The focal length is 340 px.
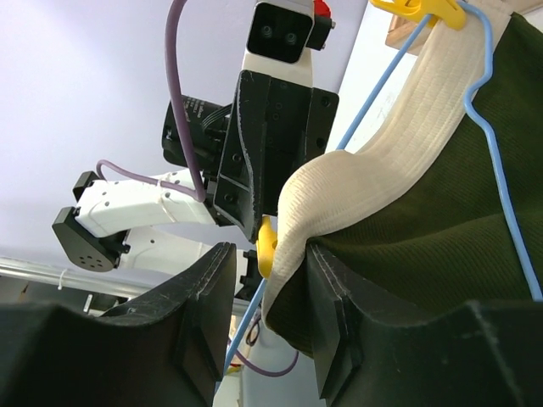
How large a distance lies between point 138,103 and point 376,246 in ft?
2.30

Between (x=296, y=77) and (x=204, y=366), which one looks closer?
(x=204, y=366)

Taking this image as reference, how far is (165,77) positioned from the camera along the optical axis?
71.1 cm

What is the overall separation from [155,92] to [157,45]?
0.10 meters

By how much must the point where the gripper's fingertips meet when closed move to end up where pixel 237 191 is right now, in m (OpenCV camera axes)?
(-0.019, -0.026, 0.080)

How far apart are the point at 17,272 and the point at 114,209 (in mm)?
570

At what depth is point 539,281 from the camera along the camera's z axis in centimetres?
14.5

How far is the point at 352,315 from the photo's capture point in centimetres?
6.9

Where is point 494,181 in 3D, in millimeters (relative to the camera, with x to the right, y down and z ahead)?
(118, -11, 174)

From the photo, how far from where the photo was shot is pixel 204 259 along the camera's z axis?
11.7 cm

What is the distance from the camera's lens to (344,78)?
2.460ft

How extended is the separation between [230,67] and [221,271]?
68.9 cm

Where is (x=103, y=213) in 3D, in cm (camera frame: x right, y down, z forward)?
(-20.8, 1.4, 41.6)

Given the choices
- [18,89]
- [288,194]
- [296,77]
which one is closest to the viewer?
[288,194]

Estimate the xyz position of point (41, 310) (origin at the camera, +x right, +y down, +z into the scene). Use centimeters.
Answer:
(-2.4, 1.1, 3.5)

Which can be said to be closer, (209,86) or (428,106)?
(428,106)

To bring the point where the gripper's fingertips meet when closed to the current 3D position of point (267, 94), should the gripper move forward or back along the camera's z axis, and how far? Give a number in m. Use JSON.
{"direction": "forward", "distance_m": 0.073}

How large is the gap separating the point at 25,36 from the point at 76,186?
0.43 m

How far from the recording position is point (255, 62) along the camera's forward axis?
0.769 ft

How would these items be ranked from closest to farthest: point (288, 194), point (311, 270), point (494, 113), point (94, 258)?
point (311, 270) < point (288, 194) < point (494, 113) < point (94, 258)

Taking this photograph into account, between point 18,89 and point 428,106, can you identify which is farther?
point 18,89

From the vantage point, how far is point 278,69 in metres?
0.24

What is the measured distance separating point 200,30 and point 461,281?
2.346 ft

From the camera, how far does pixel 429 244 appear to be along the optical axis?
0.489 ft

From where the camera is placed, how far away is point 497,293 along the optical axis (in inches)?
5.72

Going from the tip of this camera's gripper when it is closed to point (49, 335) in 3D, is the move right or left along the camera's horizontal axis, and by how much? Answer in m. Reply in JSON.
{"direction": "left", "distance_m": 0.021}

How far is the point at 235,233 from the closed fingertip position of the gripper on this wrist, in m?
0.72
